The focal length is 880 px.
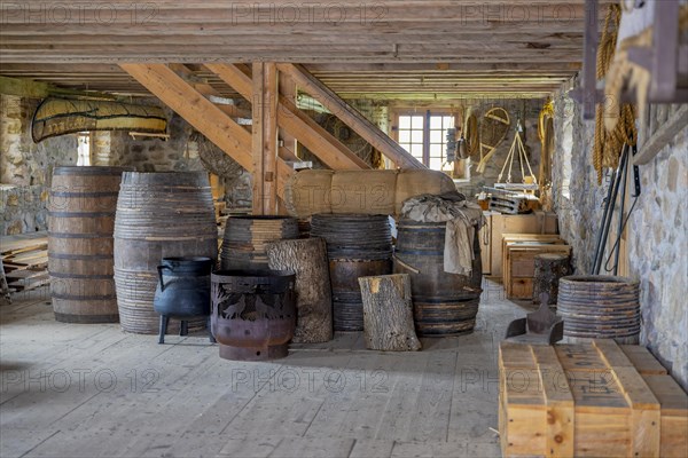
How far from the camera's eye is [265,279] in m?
6.00

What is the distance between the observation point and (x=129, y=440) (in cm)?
446

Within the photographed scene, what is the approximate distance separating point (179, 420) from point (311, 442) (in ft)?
2.64

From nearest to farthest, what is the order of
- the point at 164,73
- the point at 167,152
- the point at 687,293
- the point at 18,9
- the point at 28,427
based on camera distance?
the point at 687,293
the point at 28,427
the point at 18,9
the point at 164,73
the point at 167,152

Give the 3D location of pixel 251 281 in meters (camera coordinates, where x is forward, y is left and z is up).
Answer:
(6.00, 0.63, -0.36)

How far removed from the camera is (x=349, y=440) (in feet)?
14.8

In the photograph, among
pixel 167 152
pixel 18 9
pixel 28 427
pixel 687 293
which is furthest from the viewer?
pixel 167 152

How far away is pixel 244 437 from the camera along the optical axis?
14.8ft

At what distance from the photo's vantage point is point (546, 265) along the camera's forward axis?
8.45 m

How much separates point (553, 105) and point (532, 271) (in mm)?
3580

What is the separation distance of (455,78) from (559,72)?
1291mm

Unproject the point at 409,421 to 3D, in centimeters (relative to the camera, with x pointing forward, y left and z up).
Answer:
(481, -36, -105)

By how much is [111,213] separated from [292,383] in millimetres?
2521

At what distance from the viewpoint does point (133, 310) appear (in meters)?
6.95

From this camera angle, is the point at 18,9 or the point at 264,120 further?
the point at 264,120

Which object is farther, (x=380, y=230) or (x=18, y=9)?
(x=380, y=230)

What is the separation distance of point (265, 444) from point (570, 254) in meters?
5.28

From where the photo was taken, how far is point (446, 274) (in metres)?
6.86

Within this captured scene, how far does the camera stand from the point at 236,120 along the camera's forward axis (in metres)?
8.46

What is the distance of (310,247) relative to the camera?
655 centimetres

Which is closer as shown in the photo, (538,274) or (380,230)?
(380,230)

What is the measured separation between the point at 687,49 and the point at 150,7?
3.95 meters

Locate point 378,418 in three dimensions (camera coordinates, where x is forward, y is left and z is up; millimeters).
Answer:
(4871, -193, -1049)
